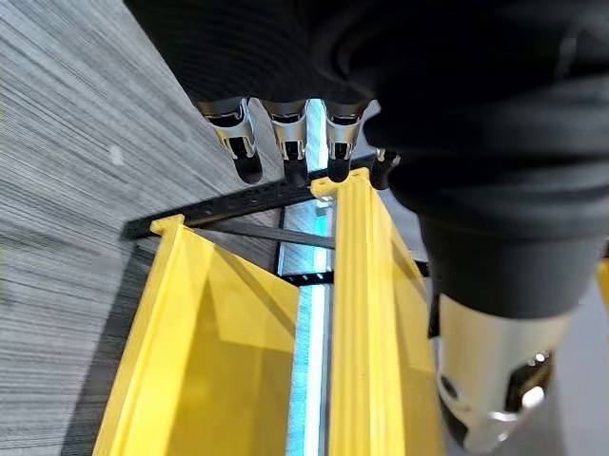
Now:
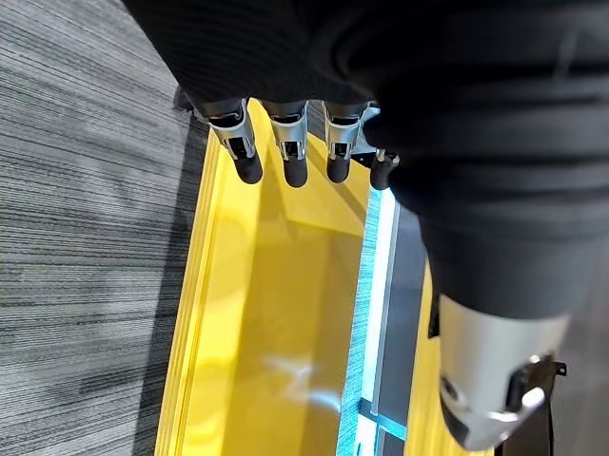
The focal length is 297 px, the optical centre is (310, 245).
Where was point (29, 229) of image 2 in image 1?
out of view
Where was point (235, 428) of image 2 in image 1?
out of view
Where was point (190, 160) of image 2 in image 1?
[125, 284]
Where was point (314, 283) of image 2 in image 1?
[245, 407]
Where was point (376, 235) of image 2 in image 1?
[307, 349]
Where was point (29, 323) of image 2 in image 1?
out of view
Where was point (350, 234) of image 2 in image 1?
[281, 350]
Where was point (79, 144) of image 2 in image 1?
[12, 272]
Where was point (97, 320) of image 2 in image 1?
out of view
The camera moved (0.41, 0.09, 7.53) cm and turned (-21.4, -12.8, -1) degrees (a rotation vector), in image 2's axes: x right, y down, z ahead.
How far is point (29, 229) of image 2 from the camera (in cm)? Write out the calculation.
Match in image 1: out of view, so can't triangulate
Depth ~ 42.3 cm
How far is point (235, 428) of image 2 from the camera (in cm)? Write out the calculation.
Match in image 1: out of view, so can't triangulate
Depth ~ 46.9 cm
